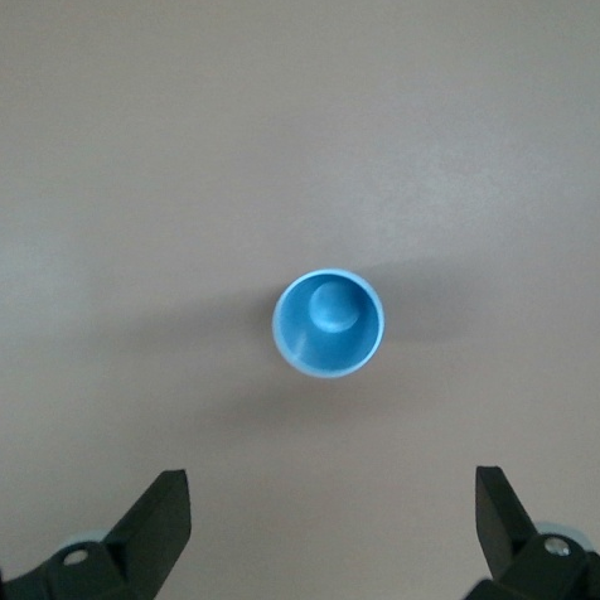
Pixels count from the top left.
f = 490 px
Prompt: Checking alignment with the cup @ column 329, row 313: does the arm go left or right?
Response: I'd say left.

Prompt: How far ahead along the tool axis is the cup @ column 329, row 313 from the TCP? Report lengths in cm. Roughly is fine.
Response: The cup @ column 329, row 313: 30 cm.

